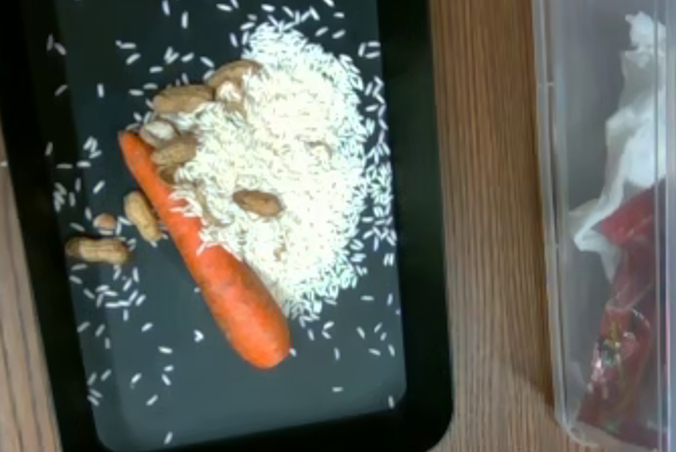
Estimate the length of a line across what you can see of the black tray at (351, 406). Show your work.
Physical size: about 20.4 cm
Edge pixels: (21, 220), (437, 189)
Size in the image = sqrt((437 - 21)^2 + (220 - 189)^2) = 417 px
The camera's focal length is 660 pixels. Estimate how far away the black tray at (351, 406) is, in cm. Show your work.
Distance from the camera = focal length * physical size / size in the image = 660 * 20.4 / 417 = 32.3 cm
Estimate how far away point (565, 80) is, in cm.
33.1
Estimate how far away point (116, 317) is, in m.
0.32
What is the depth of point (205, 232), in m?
0.30
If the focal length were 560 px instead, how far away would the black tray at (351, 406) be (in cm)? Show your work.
Distance from the camera = focal length * physical size / size in the image = 560 * 20.4 / 417 = 27.4 cm
